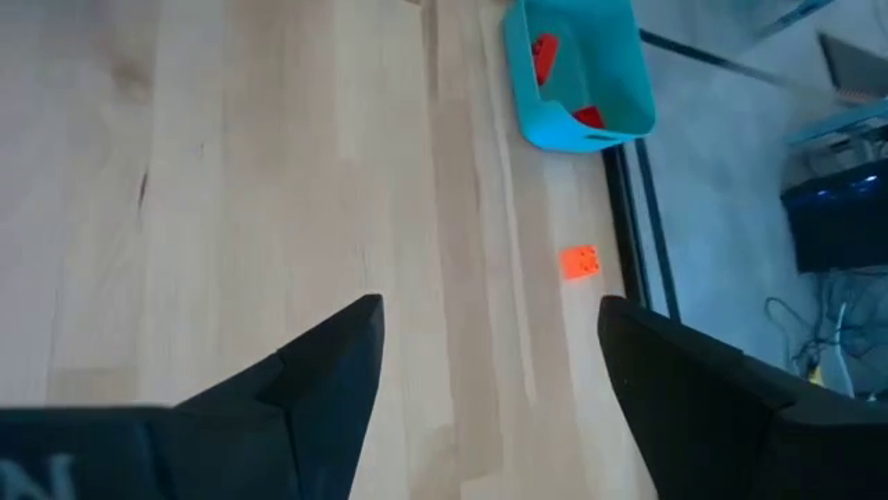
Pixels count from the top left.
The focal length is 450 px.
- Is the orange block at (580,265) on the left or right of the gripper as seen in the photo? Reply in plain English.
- Horizontally, the orange block at (580,265) is offset from the gripper to the right.
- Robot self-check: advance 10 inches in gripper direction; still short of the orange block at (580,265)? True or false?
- true
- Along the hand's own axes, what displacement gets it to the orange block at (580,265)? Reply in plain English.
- The TCP reaches the orange block at (580,265) after a tool-frame translation of 5.4 inches to the right, 5.2 inches down and 13.8 inches forward.
